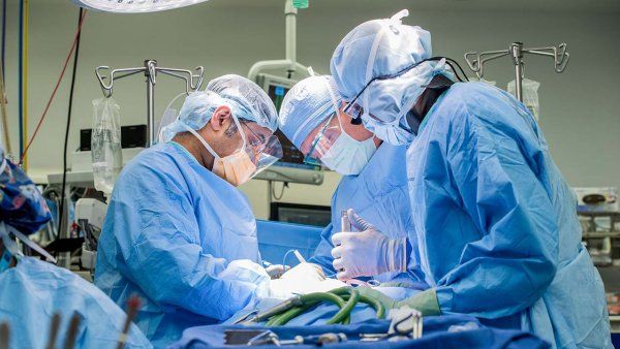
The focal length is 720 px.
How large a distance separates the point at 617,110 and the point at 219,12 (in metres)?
2.93

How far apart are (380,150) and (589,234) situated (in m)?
2.41

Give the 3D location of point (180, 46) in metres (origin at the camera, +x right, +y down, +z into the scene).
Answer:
(-0.89, -0.88, 4.95)

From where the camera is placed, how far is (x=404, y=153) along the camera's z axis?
2.28 metres

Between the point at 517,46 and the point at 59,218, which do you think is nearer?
the point at 517,46

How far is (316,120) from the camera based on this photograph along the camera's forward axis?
7.99 feet

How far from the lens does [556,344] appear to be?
1556 millimetres

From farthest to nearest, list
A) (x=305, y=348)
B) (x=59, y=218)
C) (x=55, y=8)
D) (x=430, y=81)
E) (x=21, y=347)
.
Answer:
(x=55, y=8) → (x=59, y=218) → (x=430, y=81) → (x=21, y=347) → (x=305, y=348)

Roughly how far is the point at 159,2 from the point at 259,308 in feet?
3.24

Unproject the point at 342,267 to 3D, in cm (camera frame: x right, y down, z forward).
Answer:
(10, 30, 227)

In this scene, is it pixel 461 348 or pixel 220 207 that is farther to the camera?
pixel 220 207

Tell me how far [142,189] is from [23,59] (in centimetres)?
295

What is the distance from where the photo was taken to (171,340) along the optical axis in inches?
77.8

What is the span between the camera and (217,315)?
2.00 metres

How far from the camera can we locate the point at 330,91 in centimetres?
244

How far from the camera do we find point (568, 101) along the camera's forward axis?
5.18m

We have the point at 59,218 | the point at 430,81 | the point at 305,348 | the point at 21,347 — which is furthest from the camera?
the point at 59,218

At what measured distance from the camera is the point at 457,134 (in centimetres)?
157

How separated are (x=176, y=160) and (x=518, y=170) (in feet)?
3.61

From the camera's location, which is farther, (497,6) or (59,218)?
(497,6)

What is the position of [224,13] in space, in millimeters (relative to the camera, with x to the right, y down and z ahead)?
(-593, -1118, 5004)

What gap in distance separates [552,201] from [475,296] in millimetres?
300

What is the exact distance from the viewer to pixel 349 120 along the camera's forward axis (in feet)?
7.94
